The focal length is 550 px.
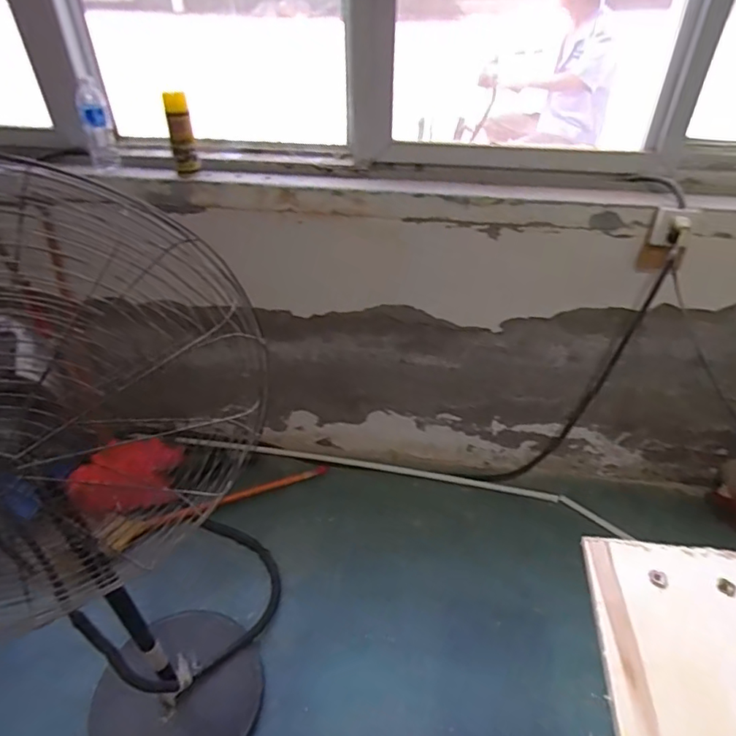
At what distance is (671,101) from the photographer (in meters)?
1.236

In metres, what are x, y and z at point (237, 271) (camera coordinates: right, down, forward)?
(-0.349, -0.257, 1.461)

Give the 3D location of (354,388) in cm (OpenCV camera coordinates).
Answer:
(-4.5, 6.9, 180.9)

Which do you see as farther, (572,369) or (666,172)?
(572,369)

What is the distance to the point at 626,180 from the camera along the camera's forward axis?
53.39 inches

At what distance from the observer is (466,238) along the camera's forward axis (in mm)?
1365

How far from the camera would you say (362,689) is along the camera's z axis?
1430 millimetres

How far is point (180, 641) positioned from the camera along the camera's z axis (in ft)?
4.686

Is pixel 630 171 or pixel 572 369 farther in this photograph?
pixel 572 369

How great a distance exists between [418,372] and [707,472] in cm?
105.5

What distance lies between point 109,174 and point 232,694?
1392 mm

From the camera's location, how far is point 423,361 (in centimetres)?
168.6

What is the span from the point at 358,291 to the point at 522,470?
806mm

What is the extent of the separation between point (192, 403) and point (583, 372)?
46.21 inches

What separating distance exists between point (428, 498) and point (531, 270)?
837 mm

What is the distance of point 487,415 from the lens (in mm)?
1778

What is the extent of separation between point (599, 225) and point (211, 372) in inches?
44.44

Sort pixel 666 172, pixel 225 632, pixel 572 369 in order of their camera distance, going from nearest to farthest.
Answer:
pixel 666 172 < pixel 225 632 < pixel 572 369

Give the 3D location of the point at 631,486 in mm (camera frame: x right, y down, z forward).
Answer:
(903, 407, 1870)

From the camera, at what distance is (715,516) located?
1.716 m

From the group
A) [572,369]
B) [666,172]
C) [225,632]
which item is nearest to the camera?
[666,172]

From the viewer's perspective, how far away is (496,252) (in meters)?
1.389
